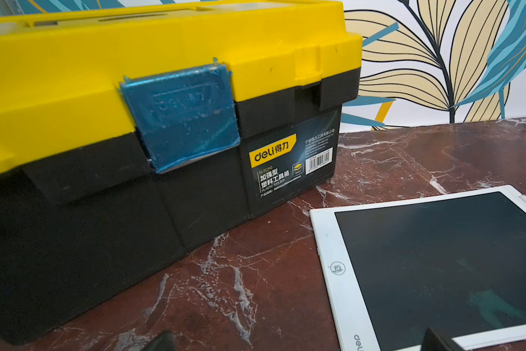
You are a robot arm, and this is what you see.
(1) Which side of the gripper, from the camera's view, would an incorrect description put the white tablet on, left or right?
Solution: Left.
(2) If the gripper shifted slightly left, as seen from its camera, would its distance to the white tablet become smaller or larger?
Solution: Larger.
